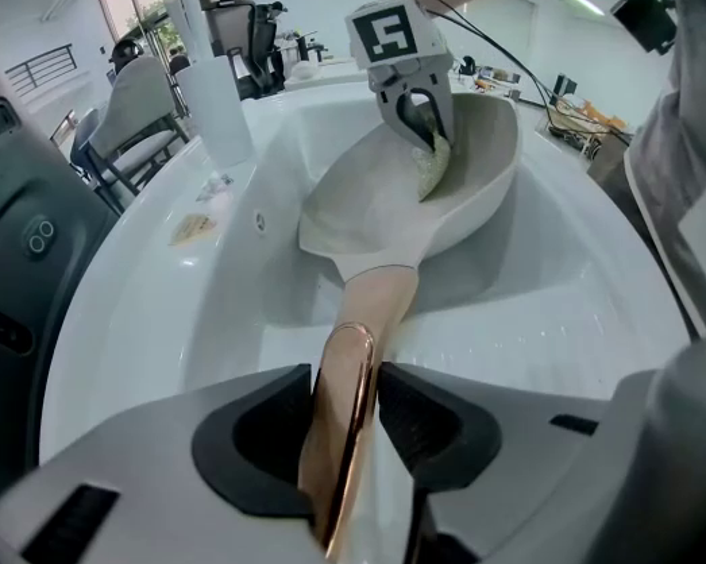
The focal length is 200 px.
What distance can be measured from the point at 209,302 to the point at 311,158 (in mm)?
353

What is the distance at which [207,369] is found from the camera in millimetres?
102

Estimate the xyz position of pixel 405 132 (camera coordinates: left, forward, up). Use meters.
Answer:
(-0.074, 0.234, 0.203)

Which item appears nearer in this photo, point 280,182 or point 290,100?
point 280,182

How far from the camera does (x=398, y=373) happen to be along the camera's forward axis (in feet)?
0.271

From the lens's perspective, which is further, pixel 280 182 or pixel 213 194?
pixel 280 182

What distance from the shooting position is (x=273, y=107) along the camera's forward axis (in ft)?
0.940

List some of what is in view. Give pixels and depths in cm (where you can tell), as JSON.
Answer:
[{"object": "scrubber", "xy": [433, 169], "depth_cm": 24.1}, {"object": "bowl", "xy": [373, 209]}]

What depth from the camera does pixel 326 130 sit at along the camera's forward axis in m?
0.323

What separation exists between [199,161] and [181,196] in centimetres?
6.5

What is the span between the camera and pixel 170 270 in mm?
117

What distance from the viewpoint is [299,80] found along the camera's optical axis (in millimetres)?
538

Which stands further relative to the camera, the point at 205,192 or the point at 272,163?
the point at 272,163

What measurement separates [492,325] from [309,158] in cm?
39.8

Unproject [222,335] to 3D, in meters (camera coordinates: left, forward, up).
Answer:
(0.086, 0.119, -0.036)

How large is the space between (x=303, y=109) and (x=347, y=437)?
1.459 feet

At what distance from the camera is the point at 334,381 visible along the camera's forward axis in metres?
0.090

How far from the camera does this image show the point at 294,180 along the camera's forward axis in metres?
0.284
